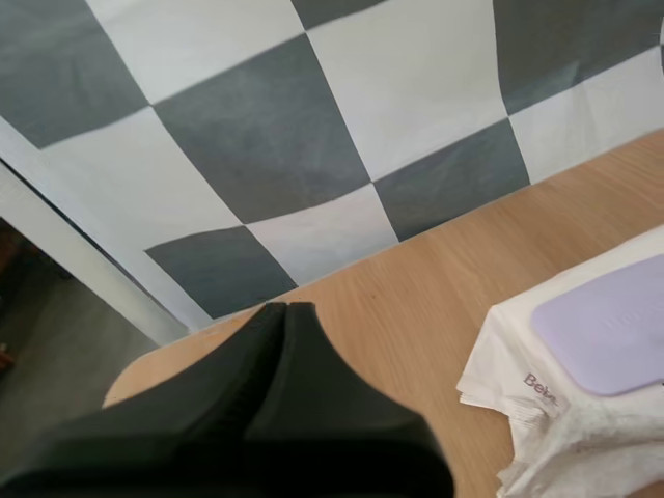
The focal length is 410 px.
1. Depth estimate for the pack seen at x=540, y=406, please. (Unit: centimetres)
24.7 centimetres
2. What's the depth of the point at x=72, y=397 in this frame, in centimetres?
145.2 centimetres
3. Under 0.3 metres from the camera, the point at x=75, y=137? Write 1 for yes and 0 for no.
0
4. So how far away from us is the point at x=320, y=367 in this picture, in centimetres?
8.4 centimetres
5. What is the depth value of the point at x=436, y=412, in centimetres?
30.5 centimetres
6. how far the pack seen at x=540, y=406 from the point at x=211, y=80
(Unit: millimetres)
360 millimetres
